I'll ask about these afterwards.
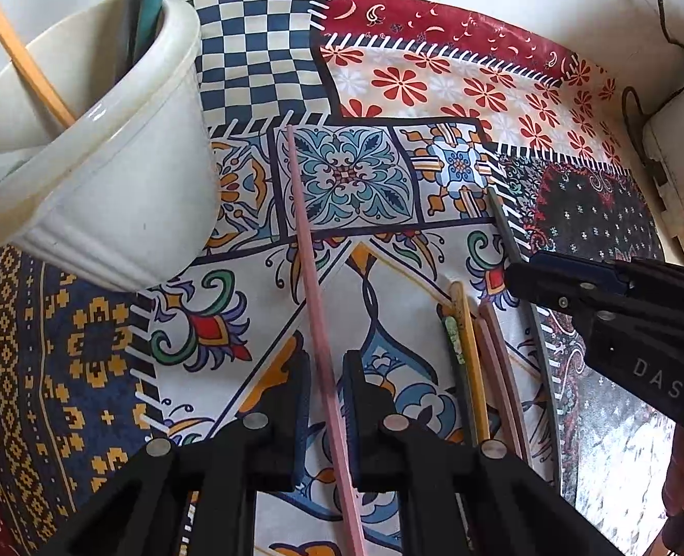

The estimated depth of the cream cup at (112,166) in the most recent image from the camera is 53mm.
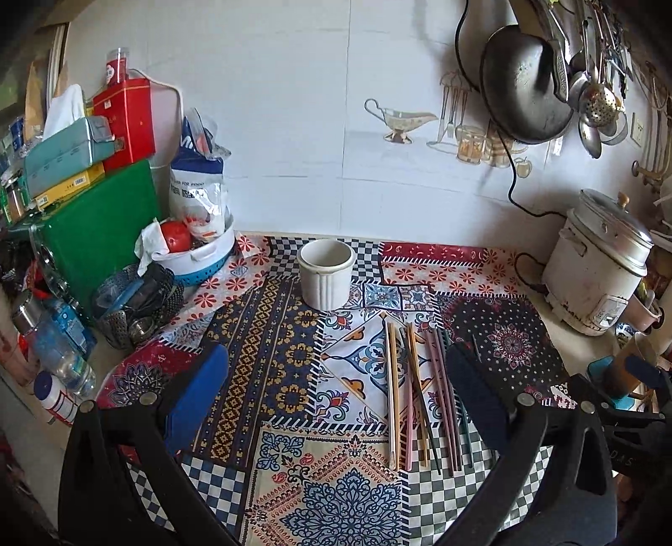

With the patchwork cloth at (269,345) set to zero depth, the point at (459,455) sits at -141mm.
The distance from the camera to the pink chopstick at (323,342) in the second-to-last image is 130mm.
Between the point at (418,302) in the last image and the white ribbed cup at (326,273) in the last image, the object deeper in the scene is the point at (418,302) in the last image.
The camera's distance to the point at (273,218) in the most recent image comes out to 543mm.
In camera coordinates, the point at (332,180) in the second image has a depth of 484mm.
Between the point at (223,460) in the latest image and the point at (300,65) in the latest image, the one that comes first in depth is the point at (223,460) in the latest image.
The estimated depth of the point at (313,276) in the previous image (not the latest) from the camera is 136mm.
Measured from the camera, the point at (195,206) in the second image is 387mm away.
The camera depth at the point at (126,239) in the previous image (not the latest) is 79mm.
